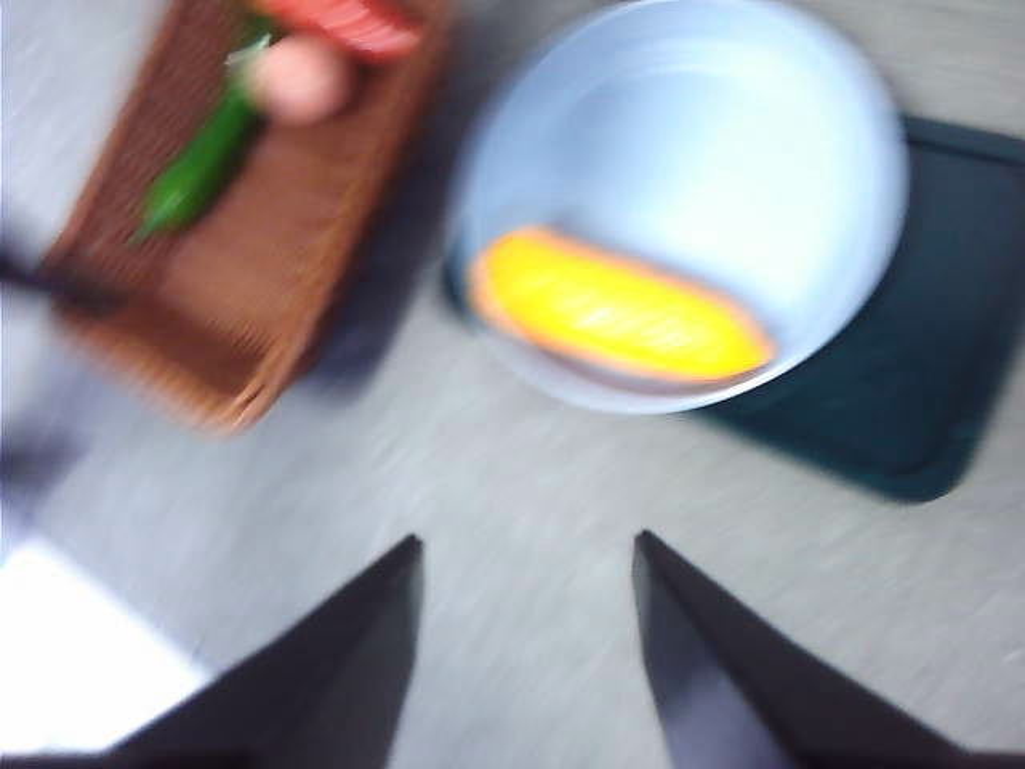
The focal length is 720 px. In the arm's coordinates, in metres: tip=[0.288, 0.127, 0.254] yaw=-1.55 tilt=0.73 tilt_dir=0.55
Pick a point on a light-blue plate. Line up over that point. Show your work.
Light-blue plate: at (723, 144)
Going straight down, the gripper lands at: (730, 563)
Offset right in the picture ≈ 0.010 m
Offset up in the picture ≈ 0.195 m
Picture right, in the arm's axes = (cos(yaw), sin(yaw)) = (cos(-1.55), sin(-1.55)) = (0.021, -1.000)
Picture up, in the arm's axes = (-sin(yaw), cos(yaw)) = (1.000, 0.021)
Move = offset right × picture right + offset up × picture up = 0.010 × (0.021, -1.000) + 0.195 × (1.000, 0.021) = (0.195, -0.006) m
Goal = tip + move = (0.288, 0.127) + (0.195, -0.006) = (0.483, 0.121) m
Length of the move = √(0.195² + (-0.006)²) = 0.195 m
Lined up before the move (within 0.02 m)? 0.195 ≥ 0.02, so no
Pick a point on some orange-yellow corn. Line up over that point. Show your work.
Orange-yellow corn: at (615, 316)
Going straight down, the gripper lands at: (730, 563)
Offset right in the picture ≈ -0.037 m
Offset up in the picture ≈ 0.106 m
Picture right, in the arm's axes = (cos(yaw), sin(yaw)) = (cos(-1.55), sin(-1.55)) = (0.021, -1.000)
Picture up, in the arm's axes = (-sin(yaw), cos(yaw)) = (1.000, 0.021)
Move = offset right × picture right + offset up × picture up = -0.037 × (0.021, -1.000) + 0.106 × (1.000, 0.021) = (0.105, 0.039) m
Goal = tip + move = (0.288, 0.127) + (0.105, 0.039) = (0.393, 0.166) m
Length of the move = √(0.105² + 0.039²) = 0.112 m
Lined up before the move (within 0.02 m)? 0.112 ≥ 0.02, so no
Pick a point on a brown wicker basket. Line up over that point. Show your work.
Brown wicker basket: at (225, 289)
Going straight down, the gripper lands at: (730, 563)
Offset right in the picture ≈ -0.292 m
Offset up in the picture ≈ 0.161 m
Picture right, in the arm's axes = (cos(yaw), sin(yaw)) = (cos(-1.55), sin(-1.55)) = (0.021, -1.000)
Picture up, in the arm's axes = (-sin(yaw), cos(yaw)) = (1.000, 0.021)
Move = offset right × picture right + offset up × picture up = -0.292 × (0.021, -1.000) + 0.161 × (1.000, 0.021) = (0.155, 0.295) m
Goal = tip + move = (0.288, 0.127) + (0.155, 0.295) = (0.443, 0.422) m
Length of the move = √(0.155² + 0.295²) = 0.333 m
Lined up before the move (within 0.02 m)? 0.333 ≥ 0.02, so no
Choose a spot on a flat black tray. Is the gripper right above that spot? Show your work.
Flat black tray: at (896, 353)
Going straight down, the gripper lands at: (730, 563)
Offset right in the picture ≈ 0.074 m
Offset up in the picture ≈ 0.088 m
Picture right, in the arm's axes = (cos(yaw), sin(yaw)) = (cos(-1.55), sin(-1.55)) = (0.021, -1.000)
Picture up, in the arm's axes = (-sin(yaw), cos(yaw)) = (1.000, 0.021)
Move = offset right × picture right + offset up × picture up = 0.074 × (0.021, -1.000) + 0.088 × (1.000, 0.021) = (0.090, -0.072) m
Goal = tip + move = (0.288, 0.127) + (0.090, -0.072) = (0.378, 0.055) m
Length of the move = √(0.090² + (-0.072)²) = 0.115 m
Lined up (within 0.02 m)? 0.115 ≥ 0.02, so no
